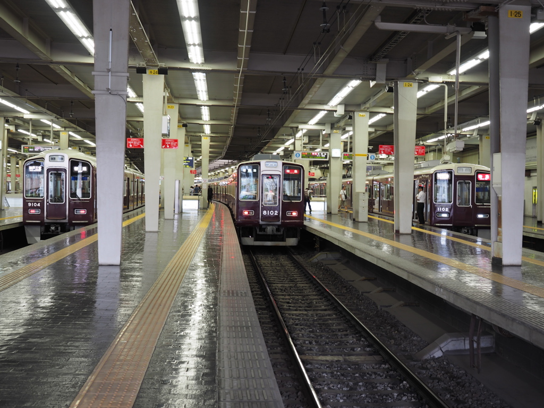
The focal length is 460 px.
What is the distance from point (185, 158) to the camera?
104 ft

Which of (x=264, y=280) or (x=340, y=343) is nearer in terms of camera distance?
(x=340, y=343)

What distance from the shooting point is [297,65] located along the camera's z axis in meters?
15.5

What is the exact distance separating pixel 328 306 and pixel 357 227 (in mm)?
8583

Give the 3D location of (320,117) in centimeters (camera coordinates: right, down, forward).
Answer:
(269, -481, 2538)

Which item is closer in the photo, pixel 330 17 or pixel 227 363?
pixel 227 363

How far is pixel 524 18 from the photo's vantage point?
346 inches

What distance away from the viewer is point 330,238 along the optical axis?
14.3m

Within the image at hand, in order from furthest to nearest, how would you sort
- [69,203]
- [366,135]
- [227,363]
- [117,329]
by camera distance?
1. [366,135]
2. [69,203]
3. [117,329]
4. [227,363]

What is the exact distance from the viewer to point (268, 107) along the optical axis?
864 inches

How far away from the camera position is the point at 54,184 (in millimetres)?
16375

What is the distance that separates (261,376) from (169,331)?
158cm

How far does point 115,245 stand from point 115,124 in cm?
235

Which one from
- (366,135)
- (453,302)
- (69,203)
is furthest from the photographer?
(366,135)

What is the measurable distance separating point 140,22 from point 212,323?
29.2ft

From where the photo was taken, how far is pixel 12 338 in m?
4.84

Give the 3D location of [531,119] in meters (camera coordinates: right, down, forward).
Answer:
(11.74, -3.83, 20.75)

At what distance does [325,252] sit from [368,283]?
4.06m

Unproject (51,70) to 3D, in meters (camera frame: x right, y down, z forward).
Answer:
(-8.59, -5.20, 17.86)

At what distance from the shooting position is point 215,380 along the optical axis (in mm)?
4000

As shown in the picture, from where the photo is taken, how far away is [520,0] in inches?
344

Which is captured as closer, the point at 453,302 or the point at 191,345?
the point at 191,345

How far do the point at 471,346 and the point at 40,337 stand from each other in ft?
18.2
